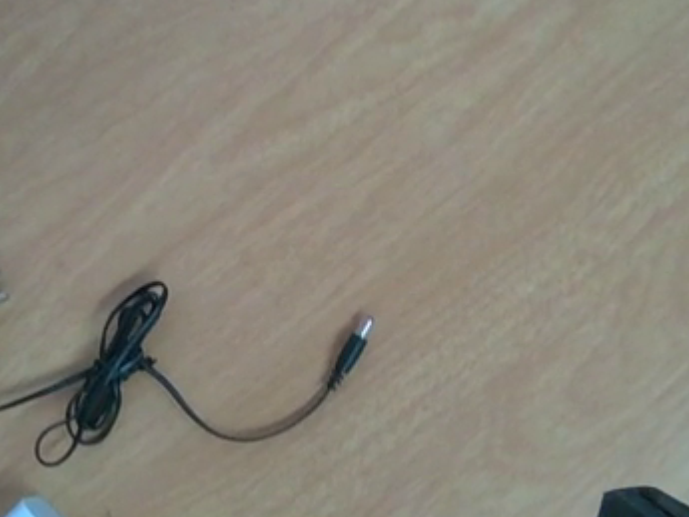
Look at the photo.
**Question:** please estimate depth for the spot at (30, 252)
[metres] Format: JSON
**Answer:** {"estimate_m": 0.353}

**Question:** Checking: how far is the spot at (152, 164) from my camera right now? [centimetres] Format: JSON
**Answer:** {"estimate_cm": 36.7}

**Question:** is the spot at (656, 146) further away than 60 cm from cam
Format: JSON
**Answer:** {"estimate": false}

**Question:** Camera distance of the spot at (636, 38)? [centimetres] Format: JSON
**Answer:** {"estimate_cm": 39.4}

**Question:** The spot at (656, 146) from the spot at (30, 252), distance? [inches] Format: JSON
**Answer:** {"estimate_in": 11.6}

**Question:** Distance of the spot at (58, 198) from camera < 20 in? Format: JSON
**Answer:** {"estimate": true}

